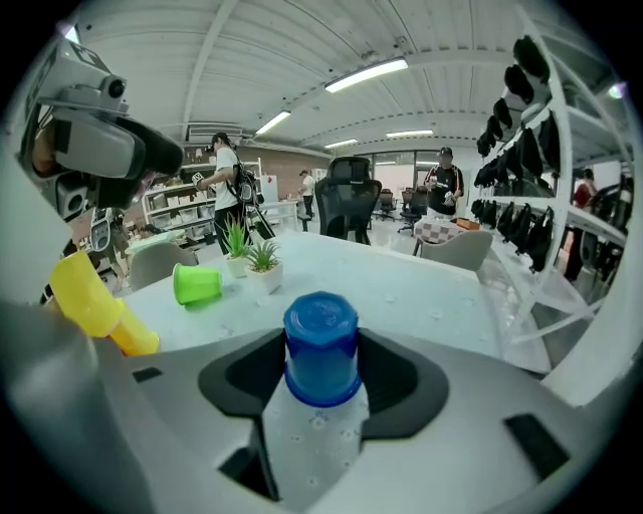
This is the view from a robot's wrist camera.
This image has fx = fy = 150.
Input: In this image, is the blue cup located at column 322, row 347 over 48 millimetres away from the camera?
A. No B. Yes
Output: B
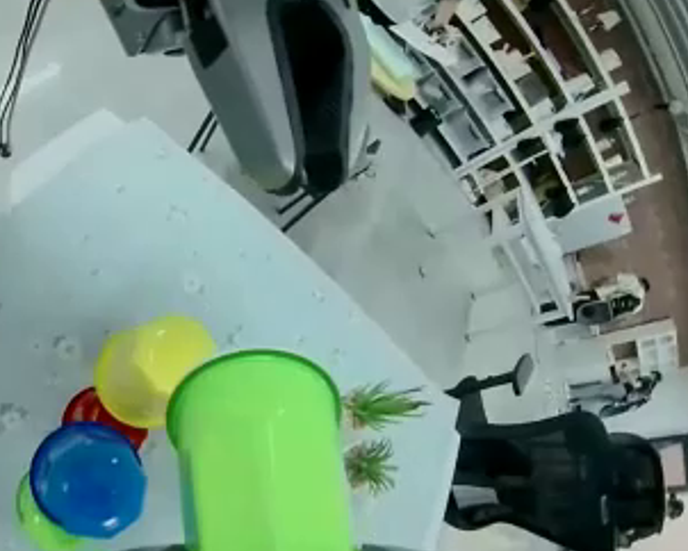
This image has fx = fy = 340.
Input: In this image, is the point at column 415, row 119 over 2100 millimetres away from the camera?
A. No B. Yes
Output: B
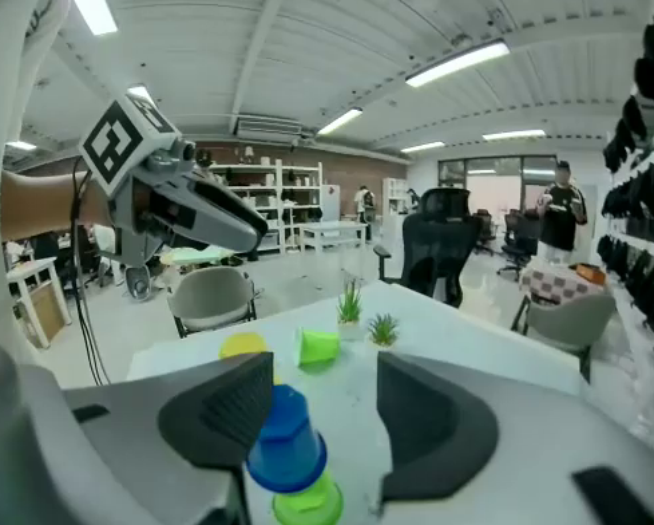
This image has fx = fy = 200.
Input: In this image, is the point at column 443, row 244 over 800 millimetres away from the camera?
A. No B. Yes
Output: B
